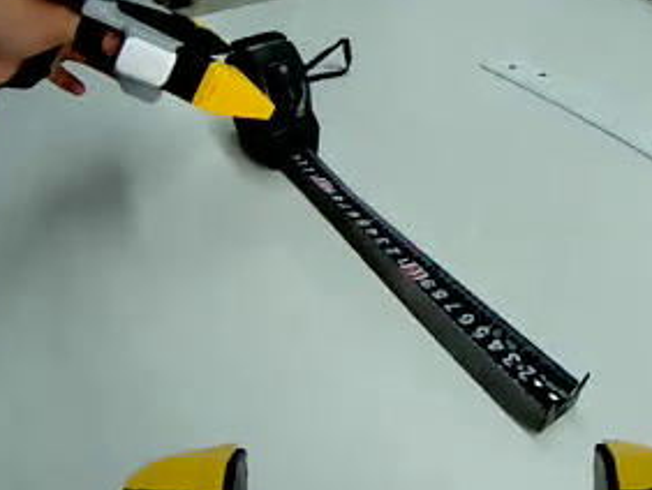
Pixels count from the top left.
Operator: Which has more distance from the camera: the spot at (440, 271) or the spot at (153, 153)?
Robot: the spot at (153, 153)
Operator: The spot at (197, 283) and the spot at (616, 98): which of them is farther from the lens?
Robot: the spot at (616, 98)
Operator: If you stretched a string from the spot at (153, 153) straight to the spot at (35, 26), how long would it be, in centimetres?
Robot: 16.9 cm
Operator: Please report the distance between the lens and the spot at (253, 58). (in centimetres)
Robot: 31.3 cm
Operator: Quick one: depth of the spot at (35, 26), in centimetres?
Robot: 22.5 cm
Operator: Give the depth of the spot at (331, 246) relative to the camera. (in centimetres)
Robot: 27.9 cm
